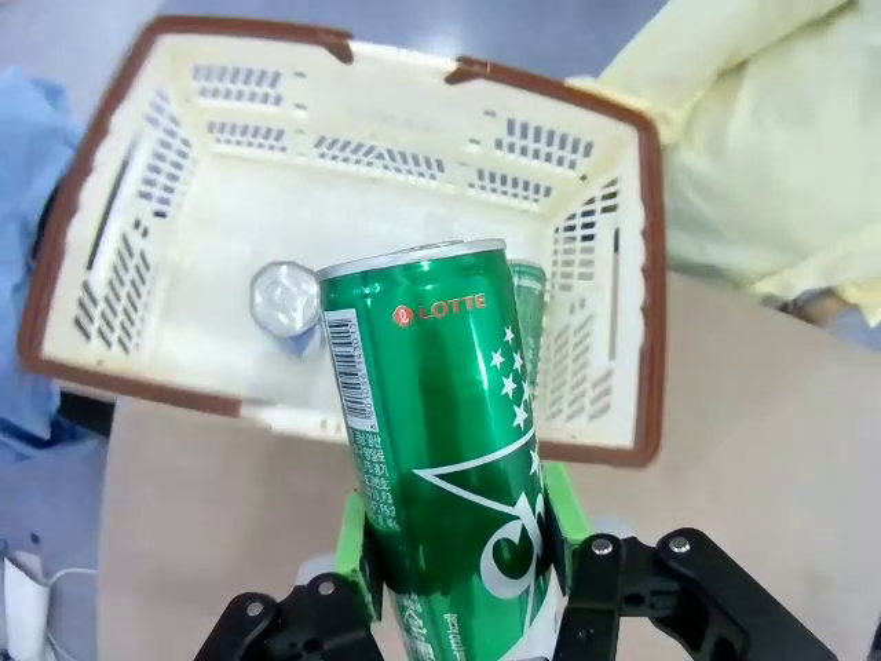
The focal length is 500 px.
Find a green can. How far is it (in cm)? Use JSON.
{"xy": [420, 322], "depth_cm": 10.5}
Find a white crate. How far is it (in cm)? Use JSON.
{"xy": [249, 143], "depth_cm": 42.9}
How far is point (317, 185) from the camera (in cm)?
47.1
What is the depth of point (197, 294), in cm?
43.0
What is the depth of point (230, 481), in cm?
41.1
